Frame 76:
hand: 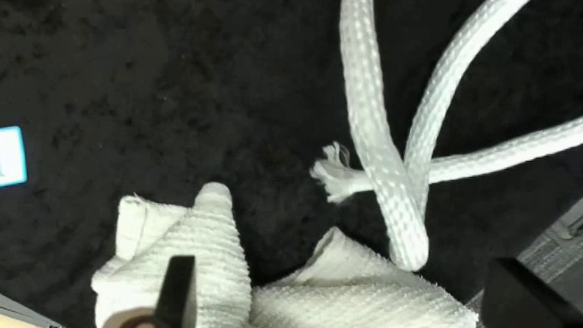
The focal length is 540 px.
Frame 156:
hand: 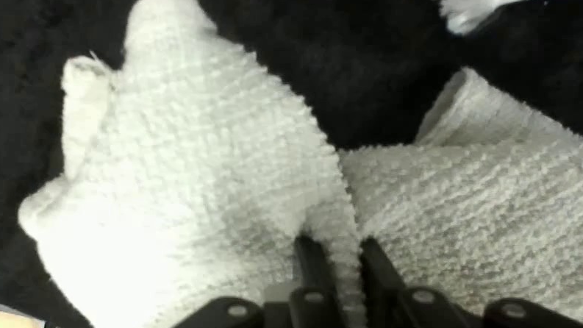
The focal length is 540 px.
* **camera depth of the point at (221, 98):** 6 in
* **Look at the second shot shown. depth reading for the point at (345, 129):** 7 in
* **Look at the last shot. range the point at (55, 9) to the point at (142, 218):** 3 in
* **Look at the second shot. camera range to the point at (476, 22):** 7 in
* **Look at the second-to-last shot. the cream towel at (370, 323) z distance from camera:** 12 in
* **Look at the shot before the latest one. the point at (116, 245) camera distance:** 12 in
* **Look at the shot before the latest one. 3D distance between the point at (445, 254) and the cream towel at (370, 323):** 3 in
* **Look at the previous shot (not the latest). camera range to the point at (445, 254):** 13 in
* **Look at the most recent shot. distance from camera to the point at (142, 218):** 6 in
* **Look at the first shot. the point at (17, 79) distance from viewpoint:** 11 in
